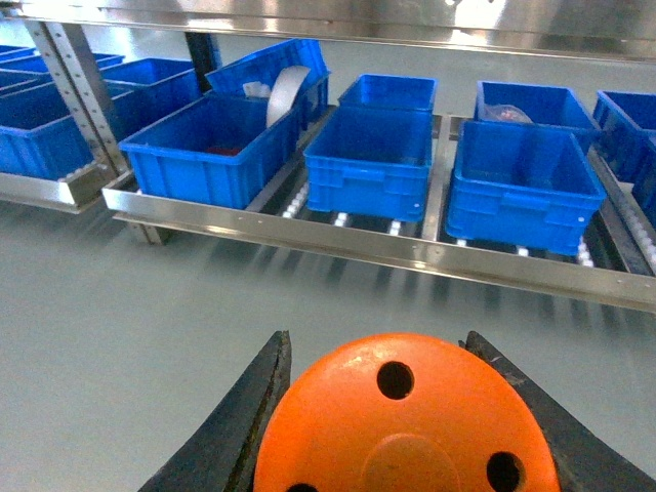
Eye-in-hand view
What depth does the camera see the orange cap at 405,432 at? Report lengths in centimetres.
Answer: Somewhere near 6.2 cm.
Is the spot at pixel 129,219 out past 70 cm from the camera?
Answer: Yes.
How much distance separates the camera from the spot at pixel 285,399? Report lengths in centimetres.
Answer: Estimated at 6.4 cm.
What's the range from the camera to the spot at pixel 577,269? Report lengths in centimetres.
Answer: It's 95.2 cm away.
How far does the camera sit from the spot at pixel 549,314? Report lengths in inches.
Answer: 51.0 in.
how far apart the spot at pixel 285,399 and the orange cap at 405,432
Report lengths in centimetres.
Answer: Straight line: 1.9 cm.
